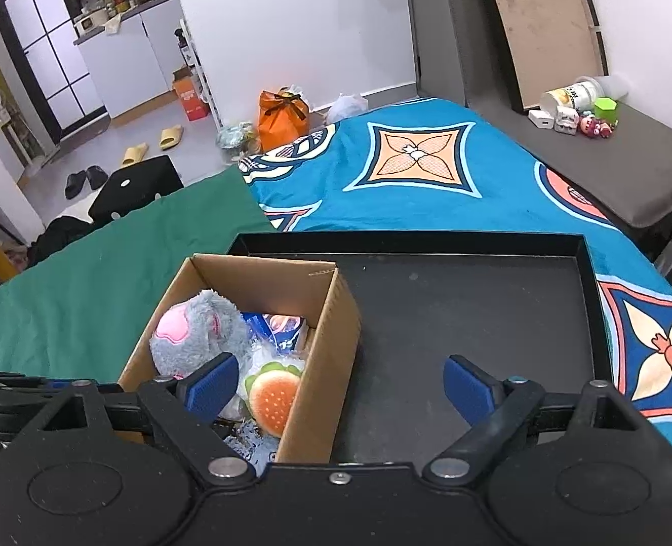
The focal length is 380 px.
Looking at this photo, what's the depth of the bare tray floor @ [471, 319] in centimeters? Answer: 35.4
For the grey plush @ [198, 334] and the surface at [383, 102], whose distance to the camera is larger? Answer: surface at [383, 102]
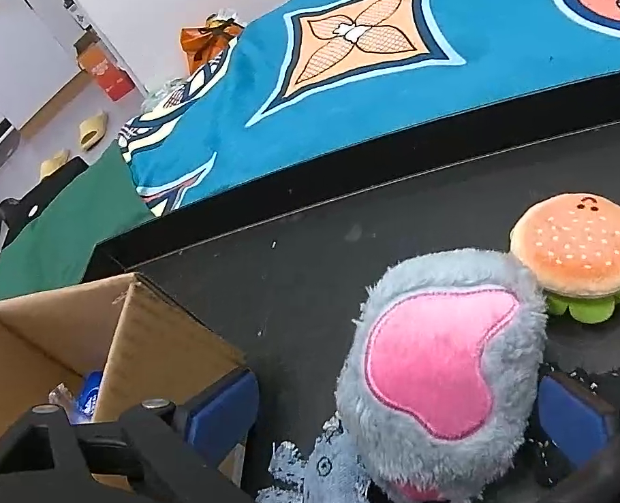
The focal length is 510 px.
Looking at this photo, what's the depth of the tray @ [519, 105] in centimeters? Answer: 24.5
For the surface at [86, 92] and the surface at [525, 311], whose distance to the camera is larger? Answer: surface at [86, 92]
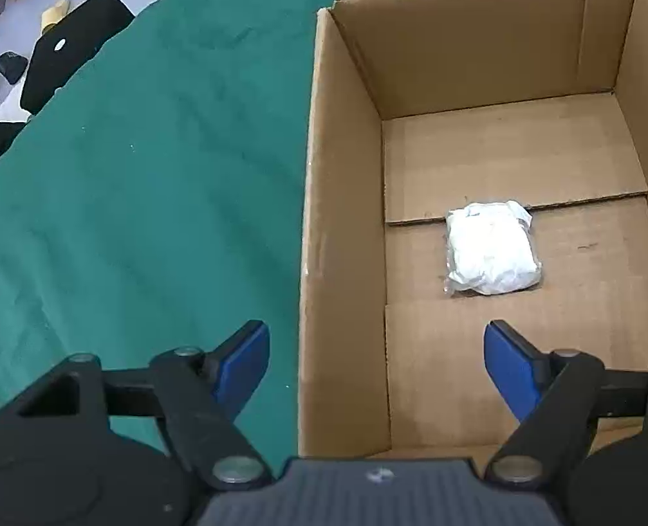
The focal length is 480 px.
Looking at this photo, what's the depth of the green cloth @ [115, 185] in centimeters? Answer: 37.6
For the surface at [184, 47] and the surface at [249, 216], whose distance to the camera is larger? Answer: surface at [184, 47]
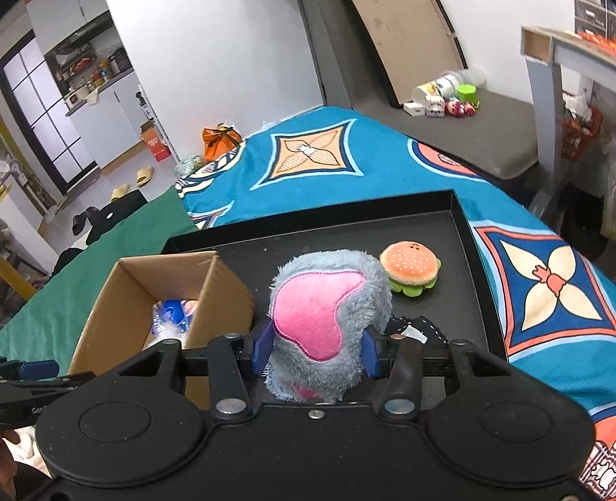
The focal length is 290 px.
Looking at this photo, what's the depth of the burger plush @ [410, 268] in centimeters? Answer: 26.7
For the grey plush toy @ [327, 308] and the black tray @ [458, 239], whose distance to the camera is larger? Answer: black tray
